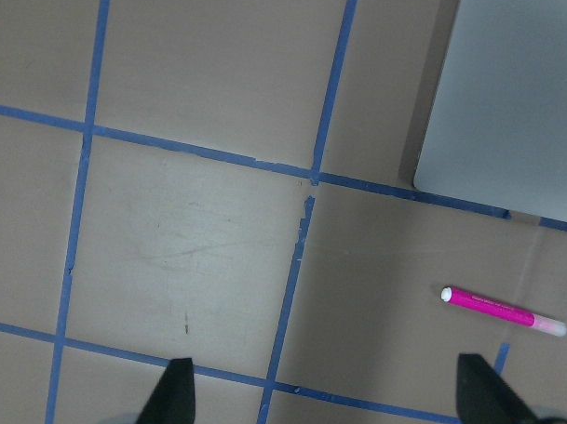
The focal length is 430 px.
(1) i need the depth for the spot at pixel x=108, y=389
[inches]
Solution: Approximately 19.6 inches
(2) The spot at pixel x=155, y=356 is how far from the camera? [inches]
Solution: Approximately 19.2 inches
(3) Estimate the camera's range to the spot at pixel x=3, y=261. [inches]
Solution: Approximately 18.9 inches
